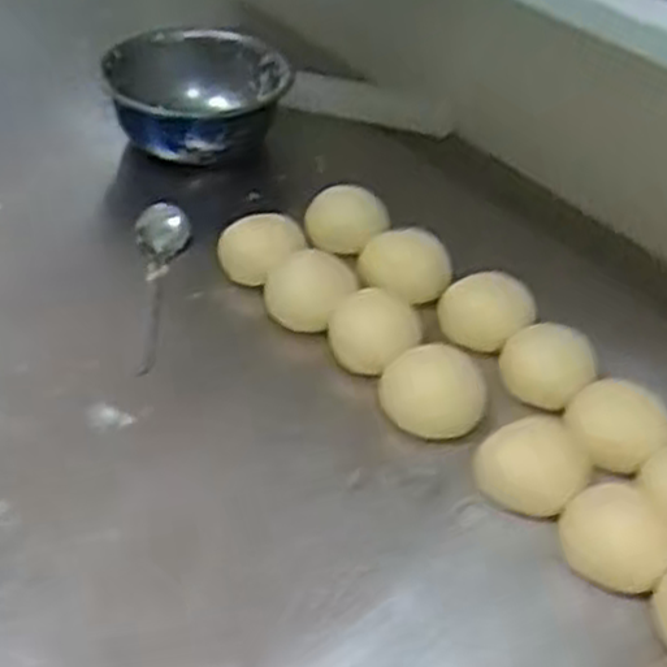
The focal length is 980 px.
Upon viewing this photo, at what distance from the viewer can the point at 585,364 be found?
2.107 feet

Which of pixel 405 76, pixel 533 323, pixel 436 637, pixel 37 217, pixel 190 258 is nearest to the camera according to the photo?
pixel 436 637

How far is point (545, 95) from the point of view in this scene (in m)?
1.467

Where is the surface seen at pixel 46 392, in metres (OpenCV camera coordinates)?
(-0.183, 0.037, 0.611)

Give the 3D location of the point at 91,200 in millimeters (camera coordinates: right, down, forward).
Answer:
(-213, -117, 855)

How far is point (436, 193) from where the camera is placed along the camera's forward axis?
852 millimetres

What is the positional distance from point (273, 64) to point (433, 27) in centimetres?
45.5

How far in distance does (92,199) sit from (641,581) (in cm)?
55.3

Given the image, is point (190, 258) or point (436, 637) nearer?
point (436, 637)

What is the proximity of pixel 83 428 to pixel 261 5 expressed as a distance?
0.698m

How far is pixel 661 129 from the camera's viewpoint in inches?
59.75

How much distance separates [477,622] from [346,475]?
115 mm

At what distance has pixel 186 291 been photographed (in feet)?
2.356

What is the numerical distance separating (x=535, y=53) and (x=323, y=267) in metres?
0.810

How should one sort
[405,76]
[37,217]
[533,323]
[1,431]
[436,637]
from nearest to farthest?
[436,637], [1,431], [533,323], [37,217], [405,76]

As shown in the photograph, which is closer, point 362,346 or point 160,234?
point 362,346

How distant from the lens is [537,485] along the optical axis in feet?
1.872

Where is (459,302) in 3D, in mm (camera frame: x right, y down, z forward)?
(85, -21, 683)

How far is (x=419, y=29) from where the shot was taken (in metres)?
1.261

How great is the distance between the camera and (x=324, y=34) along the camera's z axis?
3.994ft

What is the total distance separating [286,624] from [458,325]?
10.22 inches

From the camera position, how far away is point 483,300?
2.212ft

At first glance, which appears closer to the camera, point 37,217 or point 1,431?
point 1,431
